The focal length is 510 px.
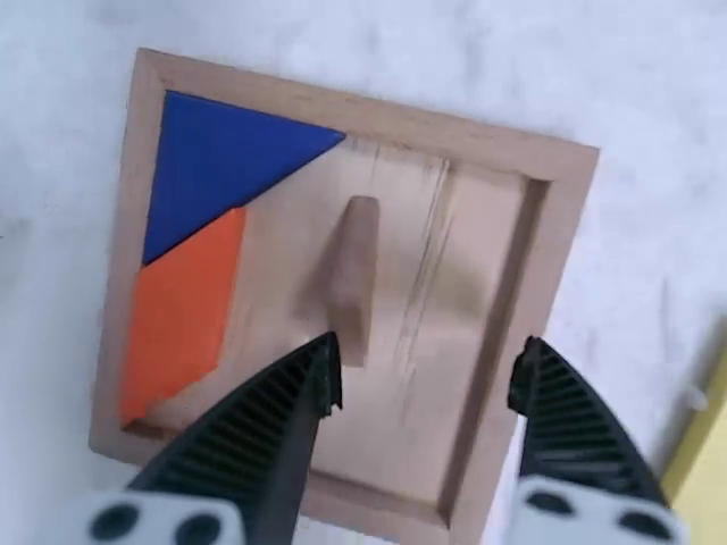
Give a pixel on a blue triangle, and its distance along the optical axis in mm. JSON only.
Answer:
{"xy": [217, 159], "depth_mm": 139}

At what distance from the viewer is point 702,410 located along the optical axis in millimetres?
137

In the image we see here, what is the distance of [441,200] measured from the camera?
13.6 cm

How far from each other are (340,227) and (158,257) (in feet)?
0.175

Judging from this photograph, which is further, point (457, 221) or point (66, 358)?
point (66, 358)

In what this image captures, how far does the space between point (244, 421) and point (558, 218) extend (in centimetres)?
9.1

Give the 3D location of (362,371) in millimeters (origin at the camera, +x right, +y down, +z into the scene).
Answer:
(-4, 29, 147)

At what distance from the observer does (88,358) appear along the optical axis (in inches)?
6.32

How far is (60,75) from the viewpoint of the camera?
0.145 metres

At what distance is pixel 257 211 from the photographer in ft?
0.467

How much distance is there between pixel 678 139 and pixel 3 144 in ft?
0.610

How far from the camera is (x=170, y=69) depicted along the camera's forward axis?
0.139 metres

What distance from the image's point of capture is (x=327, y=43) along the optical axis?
0.134 m

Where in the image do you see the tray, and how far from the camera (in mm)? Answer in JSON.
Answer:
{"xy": [375, 110], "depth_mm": 133}

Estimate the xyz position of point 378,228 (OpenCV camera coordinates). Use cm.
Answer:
(0.1, -1.2, 13.9)

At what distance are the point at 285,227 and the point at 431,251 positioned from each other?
0.041 meters

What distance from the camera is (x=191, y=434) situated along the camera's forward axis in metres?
0.091

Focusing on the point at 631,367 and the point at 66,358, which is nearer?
the point at 631,367
